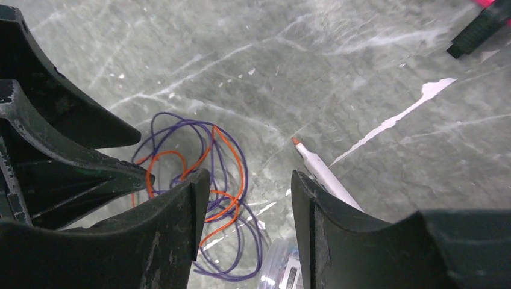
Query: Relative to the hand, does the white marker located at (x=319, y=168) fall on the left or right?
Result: right
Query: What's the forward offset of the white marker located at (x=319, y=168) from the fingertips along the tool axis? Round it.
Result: 3 cm
